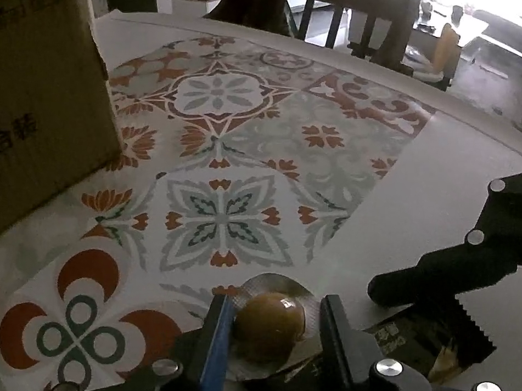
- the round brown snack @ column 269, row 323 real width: 2.2 centimeters
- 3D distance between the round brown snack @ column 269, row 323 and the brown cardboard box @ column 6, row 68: 16.3 centimeters
